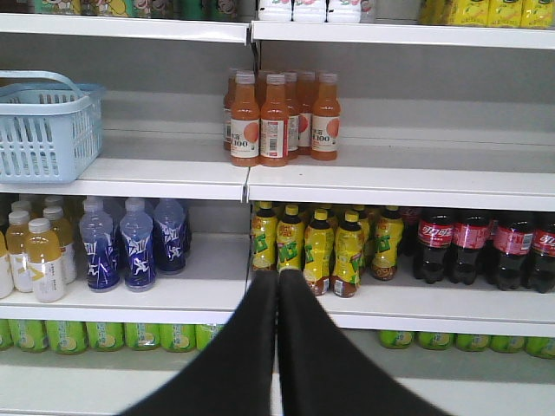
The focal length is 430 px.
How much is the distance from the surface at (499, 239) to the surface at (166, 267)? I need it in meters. Approx. 0.807 meters.
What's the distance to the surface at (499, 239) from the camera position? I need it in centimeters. Approx. 103.0 centimeters.
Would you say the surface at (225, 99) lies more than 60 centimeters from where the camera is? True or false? True.
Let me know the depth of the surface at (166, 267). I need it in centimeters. Approx. 107.0 centimeters.
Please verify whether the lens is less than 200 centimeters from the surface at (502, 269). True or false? True.
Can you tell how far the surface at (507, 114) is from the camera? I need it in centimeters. Approx. 112.5 centimeters.
